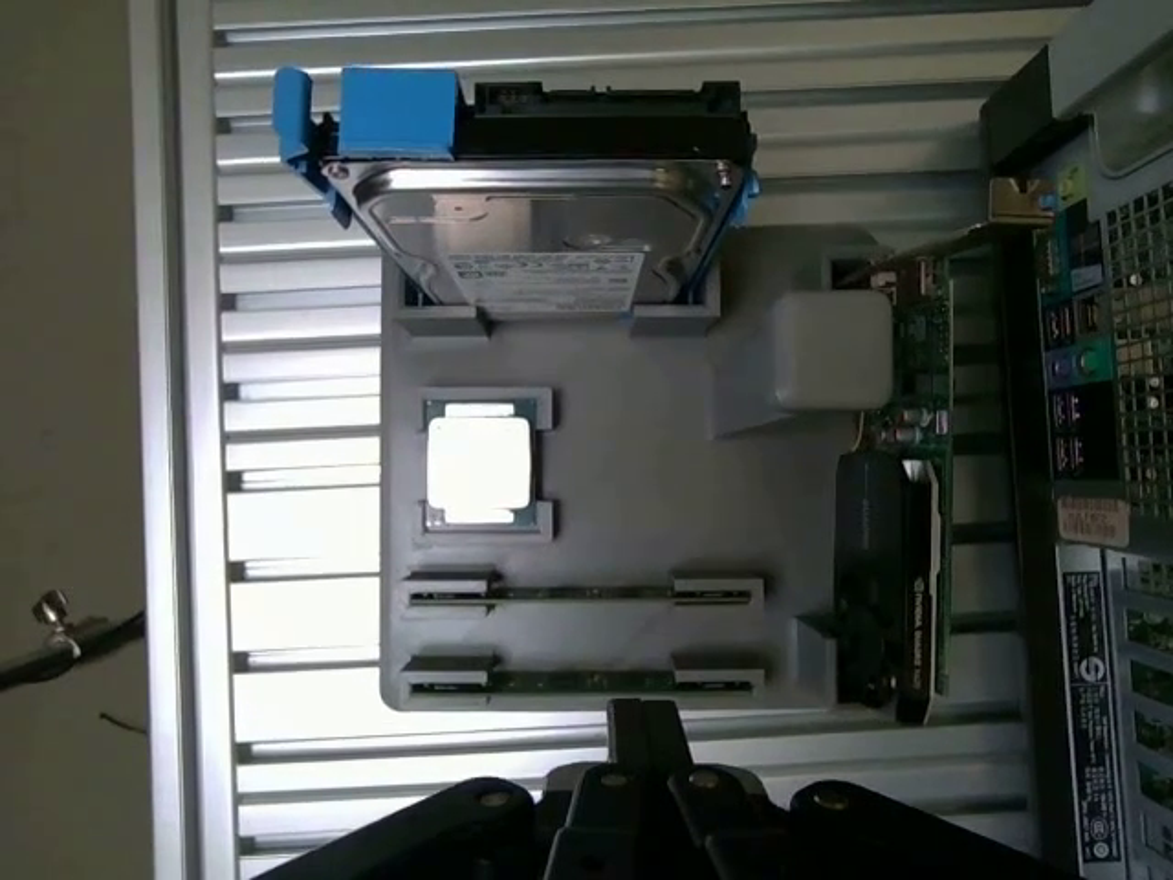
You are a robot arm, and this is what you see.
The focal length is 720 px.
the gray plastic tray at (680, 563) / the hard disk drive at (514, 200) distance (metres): 0.18
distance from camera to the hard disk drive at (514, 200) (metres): 0.18
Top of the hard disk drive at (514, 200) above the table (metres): 0.17
